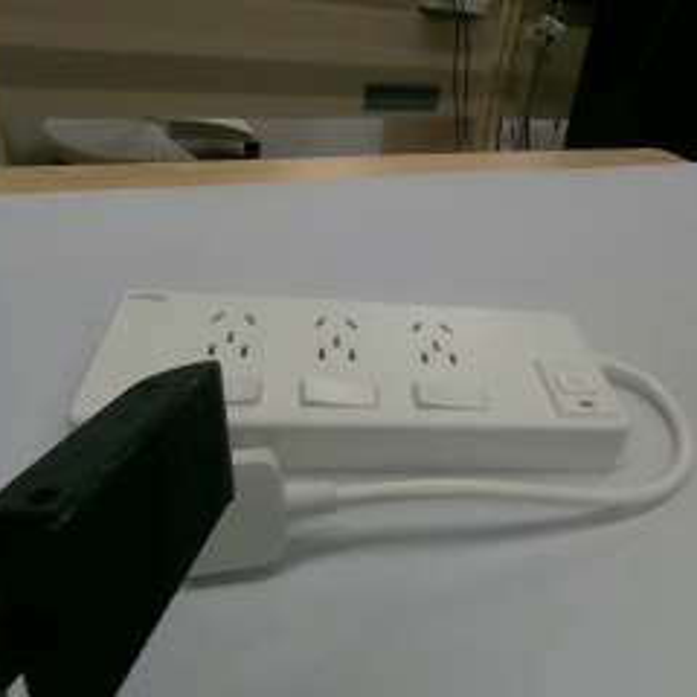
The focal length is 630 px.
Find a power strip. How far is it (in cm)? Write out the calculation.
Position in the image: (370, 384)
Opposite edges: (87, 373), (618, 401)
Size in the image = √((618 - 87)² + (401 - 373)²) = 532 px
Actual size ≈ 21.1 cm
Distance = focal length × actual size / size in the image = 630 × 21.1 / 532 = 25.0 cm
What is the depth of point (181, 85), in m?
1.37
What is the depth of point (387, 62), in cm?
155.2
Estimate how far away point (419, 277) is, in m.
0.38
